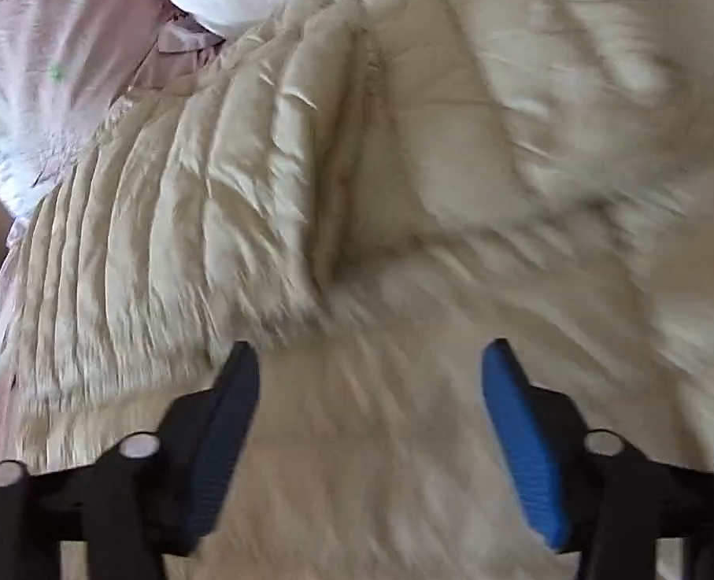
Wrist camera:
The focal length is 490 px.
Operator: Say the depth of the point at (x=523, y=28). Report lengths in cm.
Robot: 18.0 cm
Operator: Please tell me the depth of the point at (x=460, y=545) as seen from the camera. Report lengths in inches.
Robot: 5.2 in
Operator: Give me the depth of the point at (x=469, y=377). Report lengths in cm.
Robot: 15.3 cm
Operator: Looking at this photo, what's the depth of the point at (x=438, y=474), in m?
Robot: 0.146 m
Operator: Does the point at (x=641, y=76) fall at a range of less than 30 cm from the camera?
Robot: Yes
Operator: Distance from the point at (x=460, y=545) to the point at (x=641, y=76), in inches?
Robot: 6.7 in
